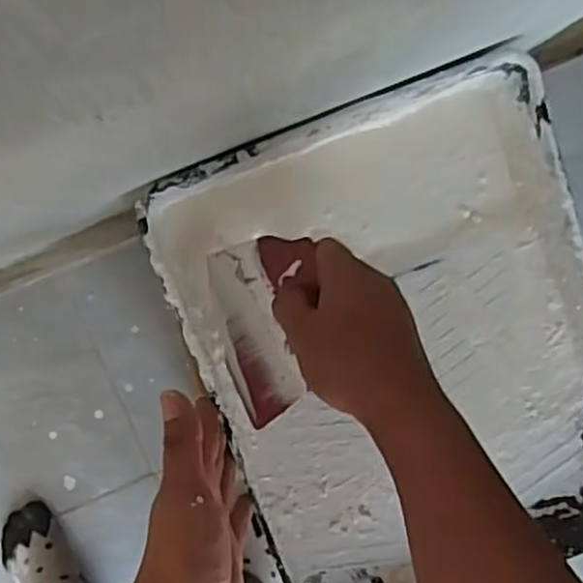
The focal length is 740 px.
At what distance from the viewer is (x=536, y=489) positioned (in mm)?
552

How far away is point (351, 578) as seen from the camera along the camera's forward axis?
0.542m

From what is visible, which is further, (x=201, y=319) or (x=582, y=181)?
(x=582, y=181)

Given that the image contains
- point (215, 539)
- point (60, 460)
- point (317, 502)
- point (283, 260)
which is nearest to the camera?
point (215, 539)

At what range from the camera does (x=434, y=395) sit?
1.355 ft

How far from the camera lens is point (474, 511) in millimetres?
365

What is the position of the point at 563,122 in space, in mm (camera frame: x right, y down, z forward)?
(372, -230, 1058)

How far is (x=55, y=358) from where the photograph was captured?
3.222ft

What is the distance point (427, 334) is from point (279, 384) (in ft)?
0.406

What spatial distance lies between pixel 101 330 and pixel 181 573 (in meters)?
0.661

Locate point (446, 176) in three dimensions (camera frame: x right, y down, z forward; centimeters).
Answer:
(11.4, -8.4, 56.2)

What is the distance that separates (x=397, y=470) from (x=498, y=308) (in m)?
0.206

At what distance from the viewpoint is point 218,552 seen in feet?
1.207

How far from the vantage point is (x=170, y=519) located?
37.0 centimetres

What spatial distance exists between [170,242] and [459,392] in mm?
238

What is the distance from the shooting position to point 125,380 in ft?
3.211

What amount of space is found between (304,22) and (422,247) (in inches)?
13.35

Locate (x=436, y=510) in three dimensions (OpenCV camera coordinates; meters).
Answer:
(0.074, 0.112, 0.372)

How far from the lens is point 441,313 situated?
549 millimetres

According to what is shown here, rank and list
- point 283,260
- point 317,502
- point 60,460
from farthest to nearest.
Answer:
point 60,460 > point 317,502 > point 283,260

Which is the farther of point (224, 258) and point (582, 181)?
point (582, 181)

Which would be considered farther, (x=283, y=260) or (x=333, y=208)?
(x=333, y=208)

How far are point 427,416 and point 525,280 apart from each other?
20.0 centimetres
